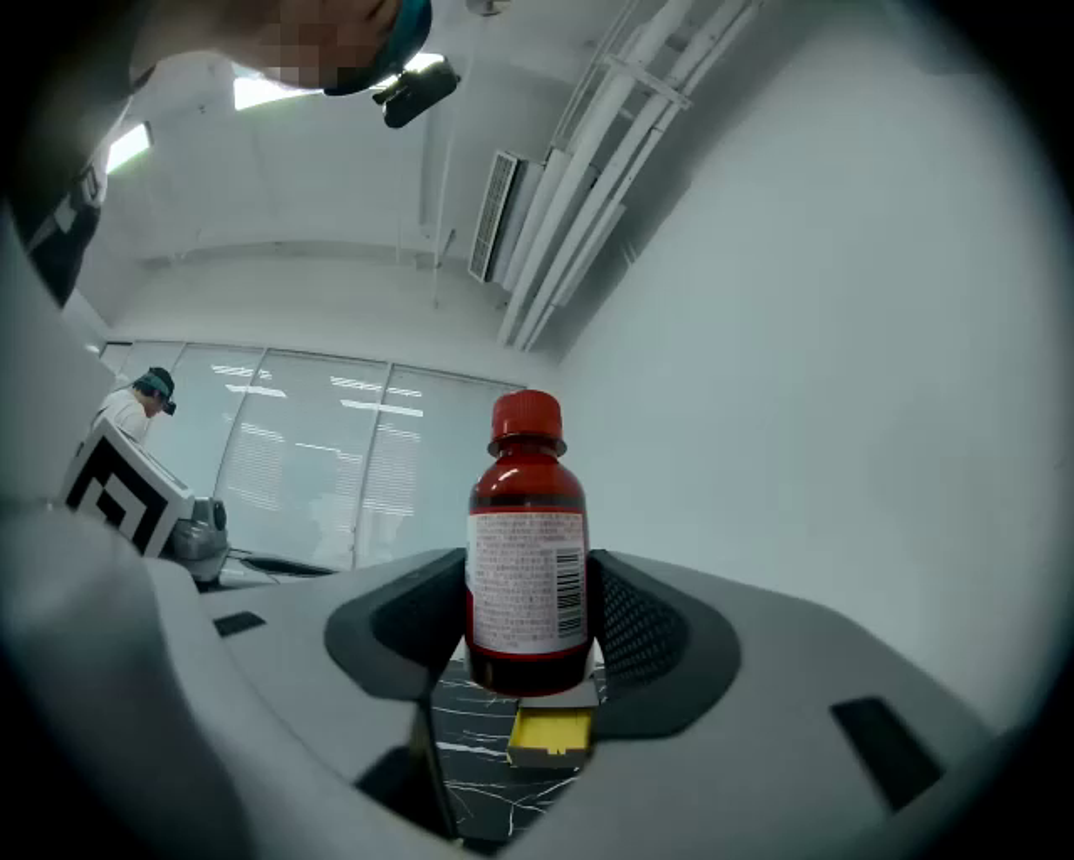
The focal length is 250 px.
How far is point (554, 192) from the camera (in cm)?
106.8
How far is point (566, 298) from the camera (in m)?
1.701
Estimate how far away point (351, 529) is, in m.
1.266
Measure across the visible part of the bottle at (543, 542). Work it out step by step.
Actual span ≈ 4.7 cm
Edges: (468, 545), (586, 541)
Apparent span = √((586 - 468)² + (545 - 541)²) = 118 px
